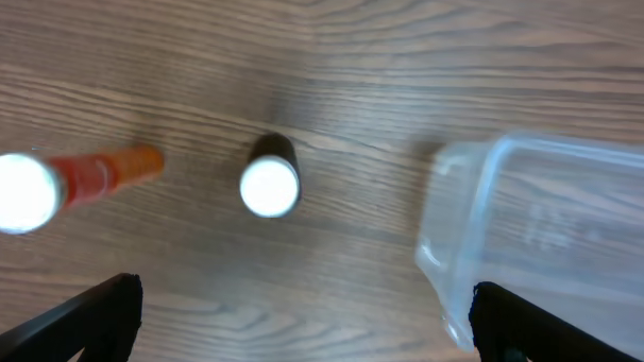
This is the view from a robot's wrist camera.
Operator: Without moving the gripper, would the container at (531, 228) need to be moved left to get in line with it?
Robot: yes
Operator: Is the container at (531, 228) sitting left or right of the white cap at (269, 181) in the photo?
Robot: right
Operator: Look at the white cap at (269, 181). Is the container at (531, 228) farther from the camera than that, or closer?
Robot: farther
